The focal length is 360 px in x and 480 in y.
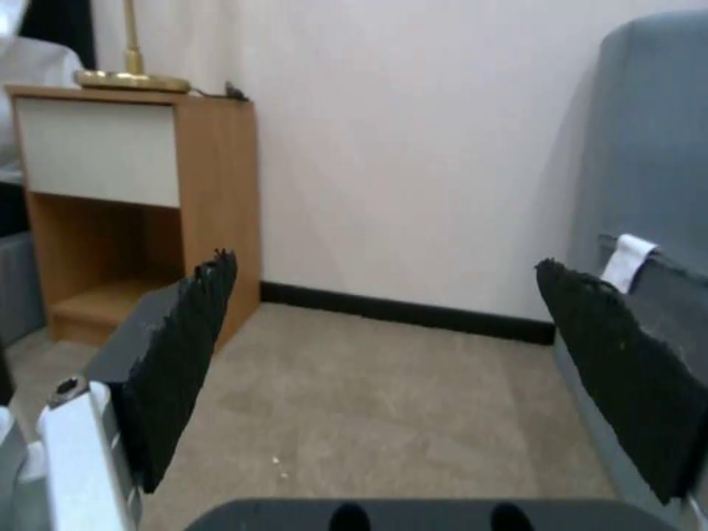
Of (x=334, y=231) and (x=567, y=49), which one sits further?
(x=334, y=231)

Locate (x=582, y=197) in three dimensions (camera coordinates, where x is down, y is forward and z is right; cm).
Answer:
(-11.6, 80.1, 51.2)

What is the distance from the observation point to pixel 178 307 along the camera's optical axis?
0.089 m

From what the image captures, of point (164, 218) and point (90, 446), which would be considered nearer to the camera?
point (90, 446)

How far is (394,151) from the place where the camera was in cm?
92.4

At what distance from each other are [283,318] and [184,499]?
489 millimetres

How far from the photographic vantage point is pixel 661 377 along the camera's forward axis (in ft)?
0.241

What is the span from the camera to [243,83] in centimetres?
97.3

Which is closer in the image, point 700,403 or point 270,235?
point 700,403

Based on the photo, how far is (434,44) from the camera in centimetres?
85.6

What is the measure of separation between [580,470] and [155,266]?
1111 mm

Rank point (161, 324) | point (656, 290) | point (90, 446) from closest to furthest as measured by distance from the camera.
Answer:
point (90, 446)
point (161, 324)
point (656, 290)

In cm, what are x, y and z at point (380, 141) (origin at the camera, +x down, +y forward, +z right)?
(-24.0, 92.7, 6.6)

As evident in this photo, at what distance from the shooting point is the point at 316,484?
0.563 m

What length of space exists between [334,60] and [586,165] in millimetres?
623

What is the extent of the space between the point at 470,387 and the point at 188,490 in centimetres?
56.2

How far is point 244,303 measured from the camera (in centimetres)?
96.5

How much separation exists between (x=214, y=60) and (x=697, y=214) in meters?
1.117

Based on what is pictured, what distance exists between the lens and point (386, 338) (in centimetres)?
92.7

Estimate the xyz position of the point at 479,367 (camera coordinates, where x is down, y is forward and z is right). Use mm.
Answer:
(180, 842, 295)

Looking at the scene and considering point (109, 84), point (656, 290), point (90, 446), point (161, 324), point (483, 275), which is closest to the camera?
point (90, 446)

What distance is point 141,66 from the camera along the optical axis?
0.821 metres

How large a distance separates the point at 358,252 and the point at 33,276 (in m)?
0.791
